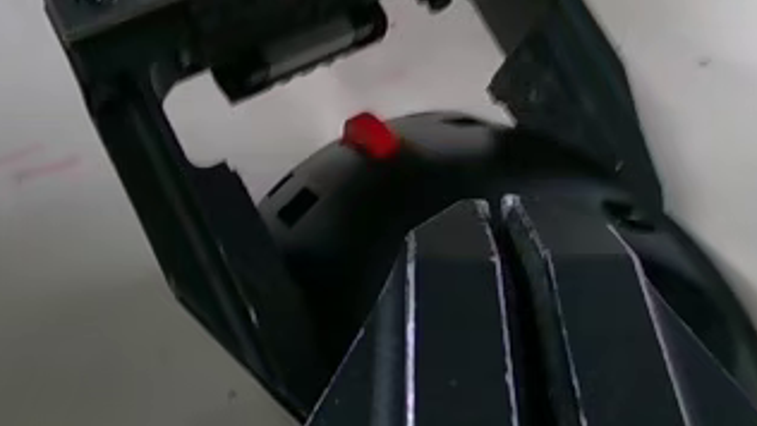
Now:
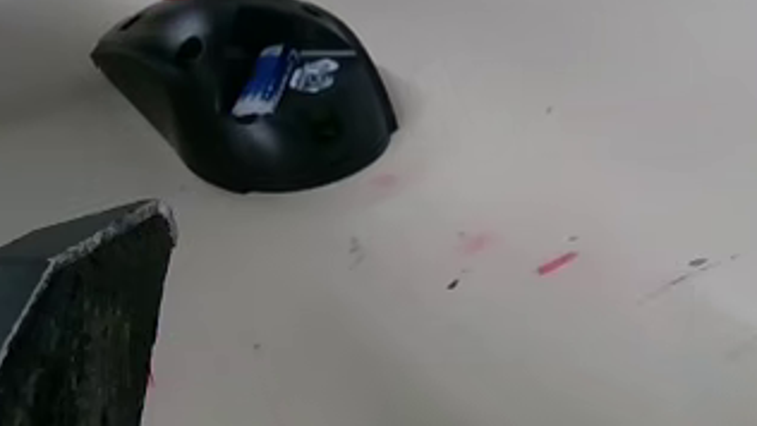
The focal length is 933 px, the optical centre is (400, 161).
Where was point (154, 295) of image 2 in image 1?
on the gripper
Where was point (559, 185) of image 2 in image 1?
out of view
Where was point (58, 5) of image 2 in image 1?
hidden
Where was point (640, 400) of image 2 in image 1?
out of view
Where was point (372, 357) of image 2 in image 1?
out of view
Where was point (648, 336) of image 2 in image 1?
out of view
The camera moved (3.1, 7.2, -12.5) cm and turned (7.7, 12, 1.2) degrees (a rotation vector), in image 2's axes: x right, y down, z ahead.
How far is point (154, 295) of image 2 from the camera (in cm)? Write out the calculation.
Match in image 1: it moves with the camera, so can't triangulate
Depth by eye ≈ 9.3 cm
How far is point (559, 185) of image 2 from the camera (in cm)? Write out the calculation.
Match in image 1: out of view, so can't triangulate
Depth by eye ≈ 23.7 cm
